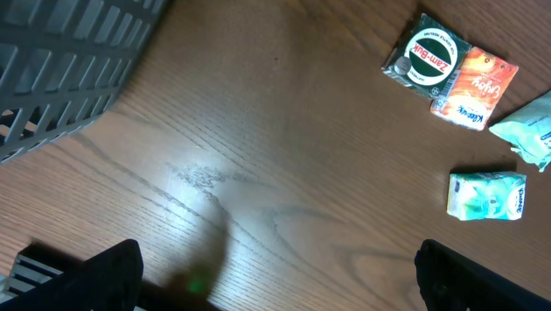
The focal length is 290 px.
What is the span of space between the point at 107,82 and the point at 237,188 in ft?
0.561

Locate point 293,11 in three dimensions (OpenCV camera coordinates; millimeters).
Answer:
(19, -150, 297)

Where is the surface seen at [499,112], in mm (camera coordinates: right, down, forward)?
(262, -50, 327)

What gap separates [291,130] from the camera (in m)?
0.324

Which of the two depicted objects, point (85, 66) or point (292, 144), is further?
point (292, 144)

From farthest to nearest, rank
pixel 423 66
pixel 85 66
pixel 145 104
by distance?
pixel 145 104
pixel 423 66
pixel 85 66

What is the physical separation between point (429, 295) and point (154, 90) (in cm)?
31.0

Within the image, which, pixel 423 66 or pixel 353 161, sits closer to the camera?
pixel 423 66

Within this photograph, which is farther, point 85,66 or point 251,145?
point 251,145

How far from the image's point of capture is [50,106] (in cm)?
18.6

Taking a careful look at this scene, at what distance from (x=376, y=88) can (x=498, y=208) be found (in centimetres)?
19.6

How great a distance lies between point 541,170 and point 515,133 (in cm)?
5.8

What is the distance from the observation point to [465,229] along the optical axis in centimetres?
35.9

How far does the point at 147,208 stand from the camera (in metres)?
0.340

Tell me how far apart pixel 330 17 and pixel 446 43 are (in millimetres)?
121

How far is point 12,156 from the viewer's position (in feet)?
0.594

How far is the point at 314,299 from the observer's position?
37.5 cm

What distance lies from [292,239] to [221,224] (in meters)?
0.090

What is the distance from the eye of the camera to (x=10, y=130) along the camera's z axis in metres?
0.163

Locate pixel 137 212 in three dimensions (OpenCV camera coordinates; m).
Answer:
(-0.166, 0.069, 0.341)

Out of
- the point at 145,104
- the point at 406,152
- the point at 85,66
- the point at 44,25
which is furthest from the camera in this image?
the point at 406,152

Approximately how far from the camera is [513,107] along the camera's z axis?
0.326 m

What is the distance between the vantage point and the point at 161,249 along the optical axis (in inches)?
13.89
